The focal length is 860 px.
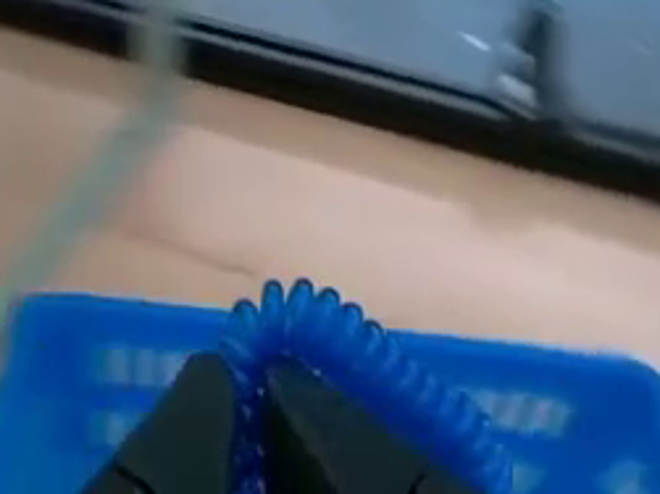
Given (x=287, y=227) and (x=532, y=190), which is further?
(x=532, y=190)

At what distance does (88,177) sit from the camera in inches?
12.20

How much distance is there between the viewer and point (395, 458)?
7.8cm

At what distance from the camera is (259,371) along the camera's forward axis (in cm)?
10.2

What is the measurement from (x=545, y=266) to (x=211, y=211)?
11.7cm

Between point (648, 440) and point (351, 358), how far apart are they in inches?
4.93

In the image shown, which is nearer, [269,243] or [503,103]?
[269,243]

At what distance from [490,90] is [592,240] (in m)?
0.078

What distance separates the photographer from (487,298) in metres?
0.297

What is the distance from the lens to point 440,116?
1.163ft

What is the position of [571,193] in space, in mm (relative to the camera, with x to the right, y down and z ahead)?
(88, -20, 342)

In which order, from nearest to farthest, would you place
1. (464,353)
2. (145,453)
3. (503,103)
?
(145,453) → (464,353) → (503,103)

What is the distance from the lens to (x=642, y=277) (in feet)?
1.031

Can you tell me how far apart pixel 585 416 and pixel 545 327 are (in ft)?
0.248

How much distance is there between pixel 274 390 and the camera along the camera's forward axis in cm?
9.5

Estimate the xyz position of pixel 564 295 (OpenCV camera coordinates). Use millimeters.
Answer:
(76, 16, 303)

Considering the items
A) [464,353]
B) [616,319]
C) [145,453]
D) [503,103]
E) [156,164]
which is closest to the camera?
[145,453]

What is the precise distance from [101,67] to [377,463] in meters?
0.321

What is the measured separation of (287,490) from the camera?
88 mm

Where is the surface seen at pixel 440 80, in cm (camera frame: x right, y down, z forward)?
(4.5, -7.1, 37.6)

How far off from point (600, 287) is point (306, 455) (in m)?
0.245

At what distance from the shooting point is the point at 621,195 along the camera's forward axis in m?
0.345
